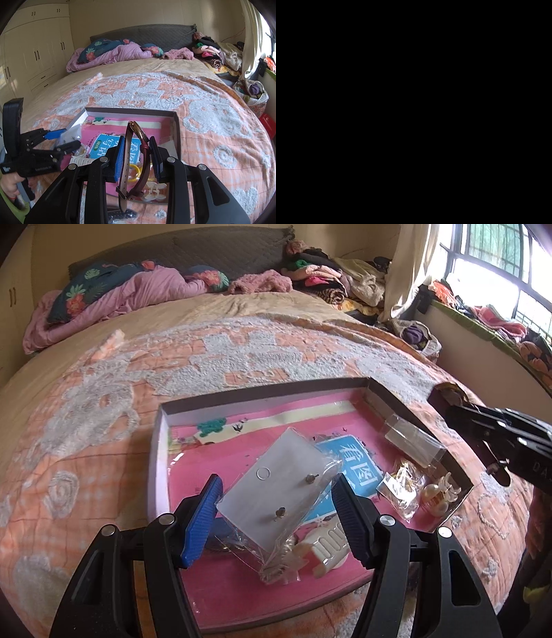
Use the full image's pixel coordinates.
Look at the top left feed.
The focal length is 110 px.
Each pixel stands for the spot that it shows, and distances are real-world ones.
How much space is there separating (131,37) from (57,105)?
1783 millimetres

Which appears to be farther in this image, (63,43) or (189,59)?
(63,43)

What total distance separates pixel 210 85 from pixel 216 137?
14.37 inches

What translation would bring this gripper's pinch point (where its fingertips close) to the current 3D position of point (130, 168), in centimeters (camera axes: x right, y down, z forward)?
(-1.4, 6.7, 5.2)

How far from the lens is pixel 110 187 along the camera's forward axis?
16.4 centimetres

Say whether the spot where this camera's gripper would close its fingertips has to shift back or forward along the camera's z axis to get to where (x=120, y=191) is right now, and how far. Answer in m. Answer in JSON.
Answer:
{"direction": "back", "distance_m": 0.042}

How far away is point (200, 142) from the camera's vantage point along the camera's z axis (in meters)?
0.219

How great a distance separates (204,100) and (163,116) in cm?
23.0

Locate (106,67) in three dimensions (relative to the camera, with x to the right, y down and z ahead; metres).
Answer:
(-0.377, -0.562, 1.165)

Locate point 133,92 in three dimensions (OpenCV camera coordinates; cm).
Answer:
(-1.6, -9.1, 46.5)

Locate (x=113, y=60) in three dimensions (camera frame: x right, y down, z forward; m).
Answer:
(-0.332, -0.728, 1.319)

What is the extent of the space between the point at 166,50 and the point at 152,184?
1.908 meters

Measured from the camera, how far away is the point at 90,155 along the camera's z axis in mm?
223

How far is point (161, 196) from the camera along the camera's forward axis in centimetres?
12.2

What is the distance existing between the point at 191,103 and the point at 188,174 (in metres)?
0.346

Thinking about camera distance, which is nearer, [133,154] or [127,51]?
[133,154]

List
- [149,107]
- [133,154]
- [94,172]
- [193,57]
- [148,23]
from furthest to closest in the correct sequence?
[148,23] → [193,57] → [149,107] → [133,154] → [94,172]

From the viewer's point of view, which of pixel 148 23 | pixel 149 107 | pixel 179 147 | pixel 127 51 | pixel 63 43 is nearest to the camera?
pixel 179 147

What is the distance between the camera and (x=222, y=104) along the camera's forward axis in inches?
12.64

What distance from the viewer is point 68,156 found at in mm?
221

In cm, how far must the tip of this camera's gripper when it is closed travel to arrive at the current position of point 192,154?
14.7

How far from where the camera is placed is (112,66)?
112.1cm

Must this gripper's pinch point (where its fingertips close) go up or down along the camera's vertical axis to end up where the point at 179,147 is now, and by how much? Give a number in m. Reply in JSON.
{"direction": "down", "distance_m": 0.030}

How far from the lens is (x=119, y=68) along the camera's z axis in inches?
38.38

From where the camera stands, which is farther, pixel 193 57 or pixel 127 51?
pixel 127 51

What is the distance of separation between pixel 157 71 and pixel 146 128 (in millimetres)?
523

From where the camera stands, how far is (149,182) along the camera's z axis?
0.464 feet
